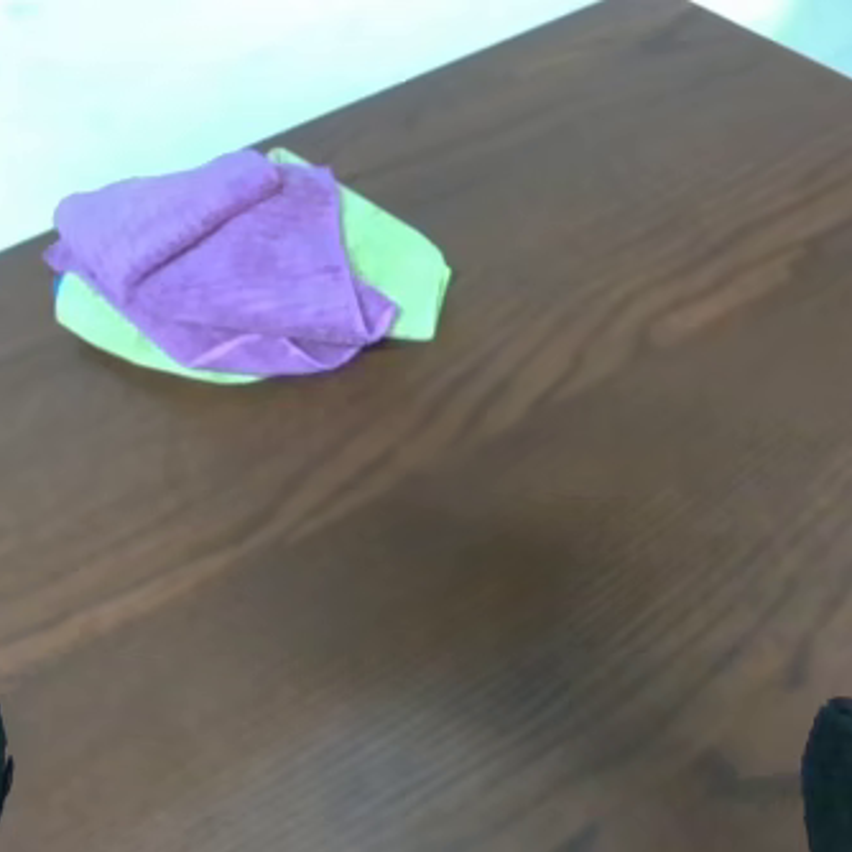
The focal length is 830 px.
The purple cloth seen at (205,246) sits 16 inches from the gripper's fingertips.
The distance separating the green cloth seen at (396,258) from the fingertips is 16 inches.
